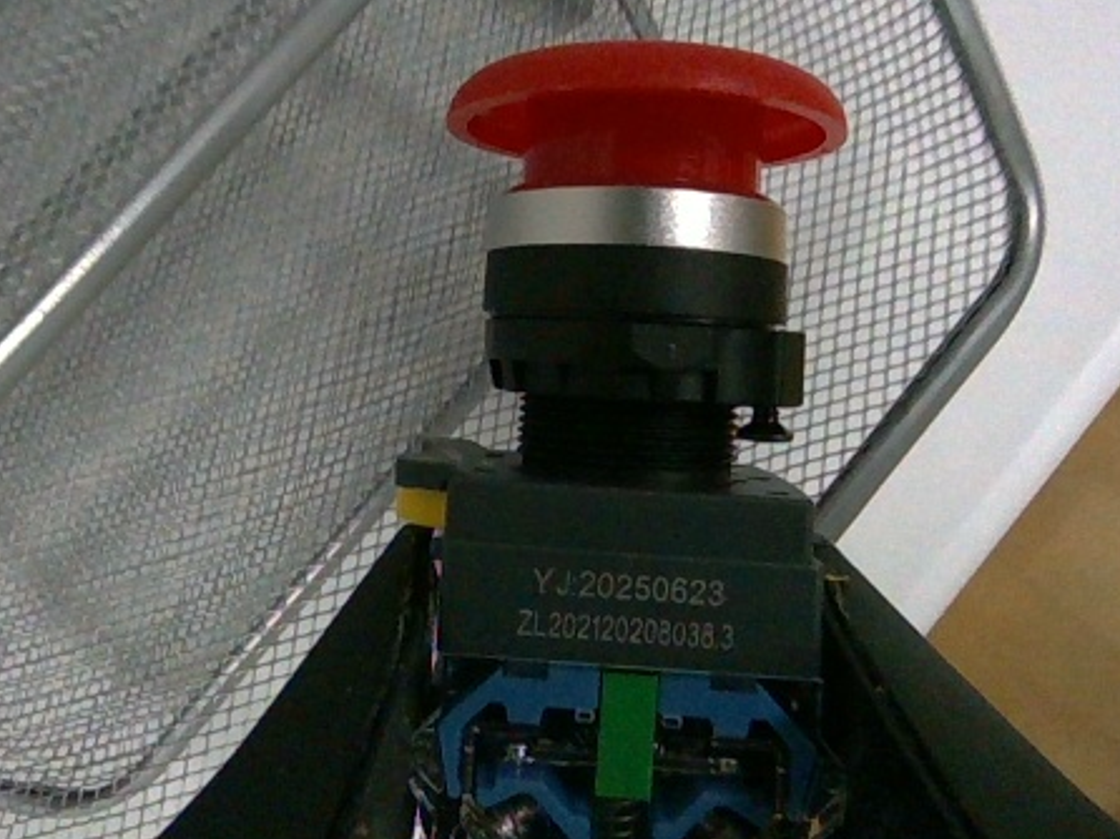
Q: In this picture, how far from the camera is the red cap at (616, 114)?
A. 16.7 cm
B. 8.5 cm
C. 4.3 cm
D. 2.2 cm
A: B.
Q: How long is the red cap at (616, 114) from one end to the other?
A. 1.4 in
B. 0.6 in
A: A.
